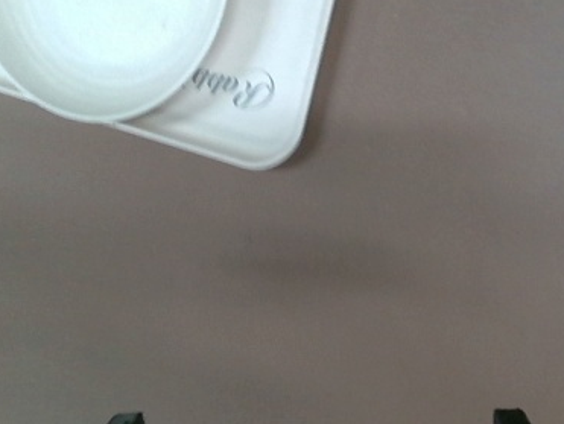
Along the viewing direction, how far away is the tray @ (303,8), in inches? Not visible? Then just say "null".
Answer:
about 14.3in
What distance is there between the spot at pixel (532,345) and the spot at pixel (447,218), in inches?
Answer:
about 3.8in
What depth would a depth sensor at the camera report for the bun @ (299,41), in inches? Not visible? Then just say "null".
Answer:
null
